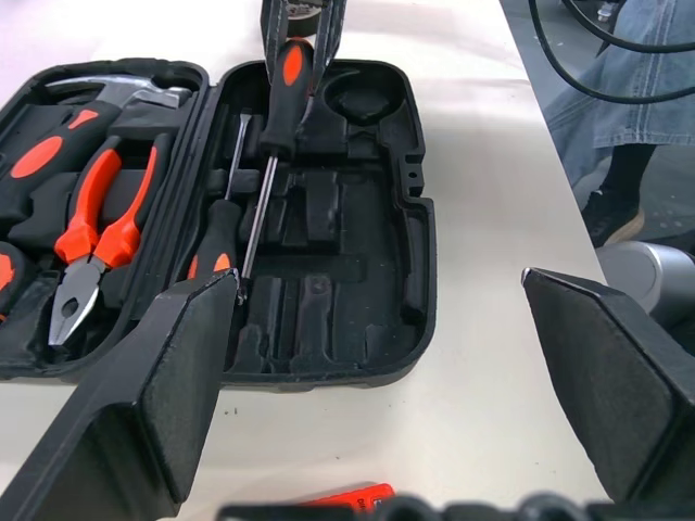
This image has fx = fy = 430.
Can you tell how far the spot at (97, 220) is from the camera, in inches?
9.8

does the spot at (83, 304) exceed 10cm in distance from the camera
yes

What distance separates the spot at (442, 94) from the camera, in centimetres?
33.7

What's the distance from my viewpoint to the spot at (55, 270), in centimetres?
23.3

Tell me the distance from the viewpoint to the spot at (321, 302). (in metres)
0.215

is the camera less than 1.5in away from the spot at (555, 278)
no

